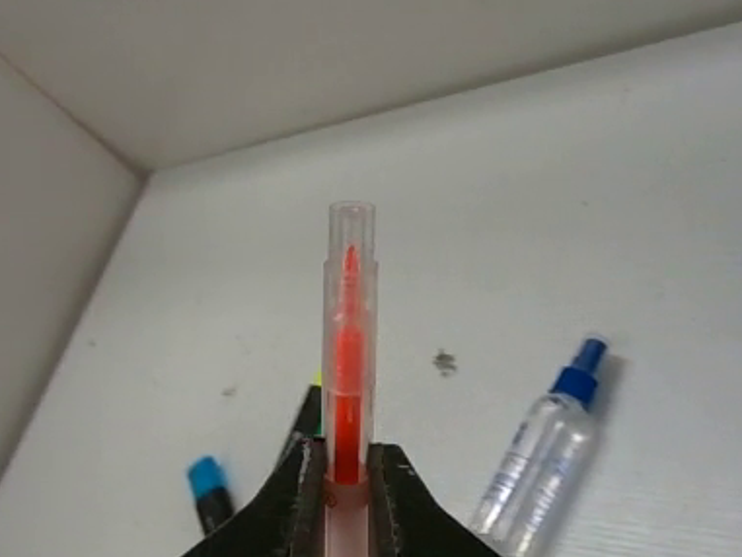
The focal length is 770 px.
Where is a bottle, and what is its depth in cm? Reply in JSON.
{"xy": [546, 450], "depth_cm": 40.5}
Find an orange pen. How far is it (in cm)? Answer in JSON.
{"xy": [347, 359], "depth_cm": 13.7}
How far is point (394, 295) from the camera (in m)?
0.569
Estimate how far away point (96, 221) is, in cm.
88.9
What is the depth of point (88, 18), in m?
0.711
